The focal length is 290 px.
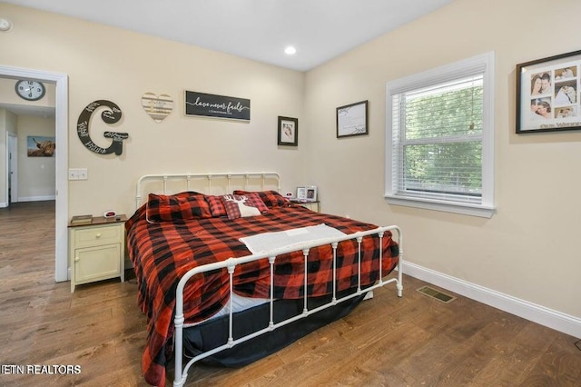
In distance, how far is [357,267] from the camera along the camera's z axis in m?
2.22

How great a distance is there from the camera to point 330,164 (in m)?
4.12

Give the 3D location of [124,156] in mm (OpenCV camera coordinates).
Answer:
(-1833, -407, 3225)

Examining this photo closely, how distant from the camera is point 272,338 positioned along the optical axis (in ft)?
6.20

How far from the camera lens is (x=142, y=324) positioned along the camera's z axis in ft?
7.21

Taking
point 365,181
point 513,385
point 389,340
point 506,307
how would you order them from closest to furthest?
point 513,385 → point 389,340 → point 506,307 → point 365,181

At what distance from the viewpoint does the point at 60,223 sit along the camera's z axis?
2963 millimetres

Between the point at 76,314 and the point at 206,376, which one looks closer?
the point at 206,376

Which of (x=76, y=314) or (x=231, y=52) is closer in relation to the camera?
(x=76, y=314)

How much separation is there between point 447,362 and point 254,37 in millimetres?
3483

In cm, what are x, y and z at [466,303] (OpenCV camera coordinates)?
(153, 96, 253)

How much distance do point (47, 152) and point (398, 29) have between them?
32.8ft

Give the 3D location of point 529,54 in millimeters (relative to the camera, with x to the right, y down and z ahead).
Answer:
(1813, -1049, 2209)

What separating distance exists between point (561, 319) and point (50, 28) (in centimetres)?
503

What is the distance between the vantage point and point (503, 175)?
2393 millimetres

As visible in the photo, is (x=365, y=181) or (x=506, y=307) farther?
(x=365, y=181)

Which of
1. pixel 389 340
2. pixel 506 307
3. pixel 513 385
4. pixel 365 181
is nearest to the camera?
pixel 513 385

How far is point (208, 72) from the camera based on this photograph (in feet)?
12.0

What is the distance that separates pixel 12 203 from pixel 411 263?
391 inches

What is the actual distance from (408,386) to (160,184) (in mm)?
3077

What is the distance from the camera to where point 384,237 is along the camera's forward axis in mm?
2426

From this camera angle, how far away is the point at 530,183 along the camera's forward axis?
224 centimetres

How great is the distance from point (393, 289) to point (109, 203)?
122 inches
